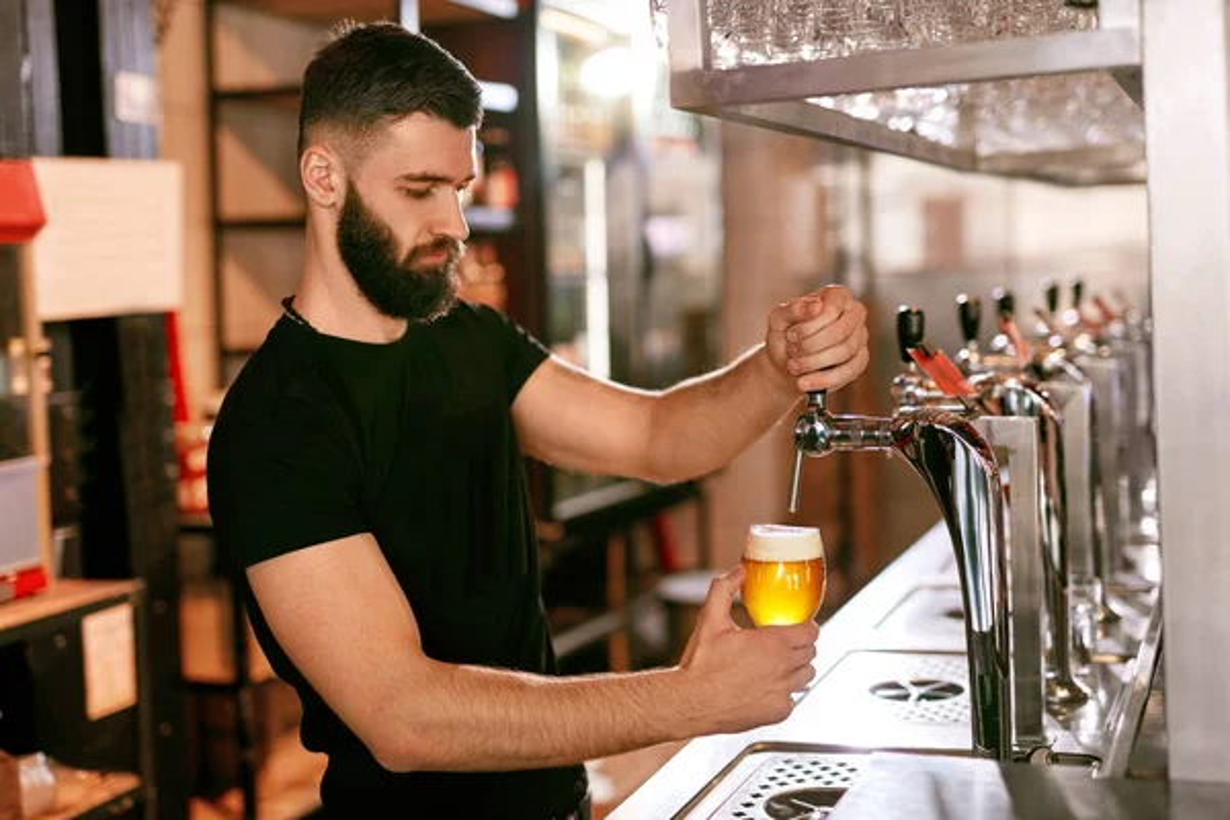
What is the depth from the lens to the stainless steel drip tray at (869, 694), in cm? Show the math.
Opposite edges: (789, 719), (970, 724)
Actual size parallel to the image plane: about 23.5 cm
Apparent size = sqrt((970 - 789)^2 + (724 - 719)^2) = 181 px
Focal length: about 1400 px
Depth = focal length * actual size / apparent size = 1400 * 23.5 / 181 = 181.8 cm
